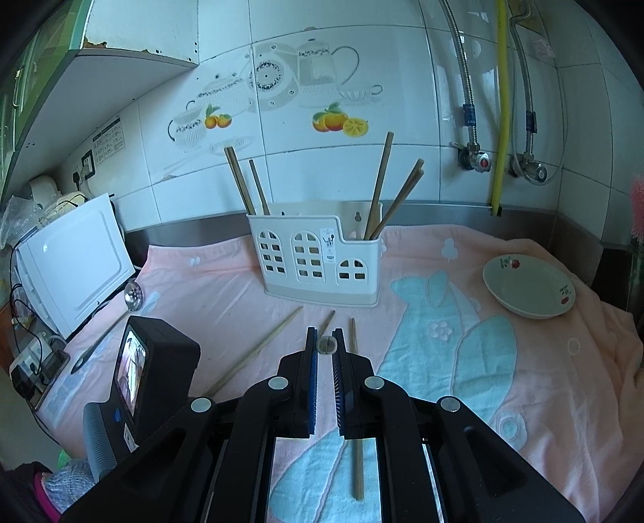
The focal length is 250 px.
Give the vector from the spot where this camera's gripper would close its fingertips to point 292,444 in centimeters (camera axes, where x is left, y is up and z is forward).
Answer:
(2.8, -12.7, 6.6)

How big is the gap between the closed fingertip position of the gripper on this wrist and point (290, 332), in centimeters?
21.7

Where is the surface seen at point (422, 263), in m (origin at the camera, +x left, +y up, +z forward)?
(-0.193, 0.020, 0.444)

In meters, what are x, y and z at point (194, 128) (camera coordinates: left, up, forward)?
(0.272, 0.311, 0.411)

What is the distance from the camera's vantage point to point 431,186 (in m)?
0.417

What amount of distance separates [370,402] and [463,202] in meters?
0.466

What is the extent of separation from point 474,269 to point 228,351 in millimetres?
433

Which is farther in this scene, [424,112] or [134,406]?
[424,112]

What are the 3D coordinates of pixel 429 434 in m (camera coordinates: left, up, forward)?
(-0.035, -0.052, 0.062)

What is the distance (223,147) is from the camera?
0.431 meters

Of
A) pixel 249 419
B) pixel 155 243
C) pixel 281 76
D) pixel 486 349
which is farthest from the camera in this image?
pixel 155 243

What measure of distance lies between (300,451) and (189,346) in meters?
0.155

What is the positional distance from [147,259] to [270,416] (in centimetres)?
72.5

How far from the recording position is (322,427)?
21.0cm

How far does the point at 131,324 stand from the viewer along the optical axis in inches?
5.35

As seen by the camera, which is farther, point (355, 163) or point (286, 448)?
point (355, 163)

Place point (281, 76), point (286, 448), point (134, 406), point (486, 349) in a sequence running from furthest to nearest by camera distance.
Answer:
point (281, 76)
point (486, 349)
point (286, 448)
point (134, 406)

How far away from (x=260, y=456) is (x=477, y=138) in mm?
523

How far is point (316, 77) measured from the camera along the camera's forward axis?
0.341 meters

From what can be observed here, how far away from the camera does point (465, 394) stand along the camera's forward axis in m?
0.211

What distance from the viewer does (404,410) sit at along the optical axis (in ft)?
0.209

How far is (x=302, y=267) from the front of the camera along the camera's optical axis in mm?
362

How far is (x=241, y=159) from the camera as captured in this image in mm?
443

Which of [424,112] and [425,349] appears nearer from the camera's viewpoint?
[425,349]

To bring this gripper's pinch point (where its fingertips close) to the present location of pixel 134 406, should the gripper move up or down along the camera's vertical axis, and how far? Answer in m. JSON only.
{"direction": "down", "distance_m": 0.033}

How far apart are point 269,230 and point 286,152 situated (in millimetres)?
185

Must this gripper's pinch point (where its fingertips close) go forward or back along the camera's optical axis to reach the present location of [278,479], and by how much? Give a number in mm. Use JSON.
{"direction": "forward", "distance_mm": 33}
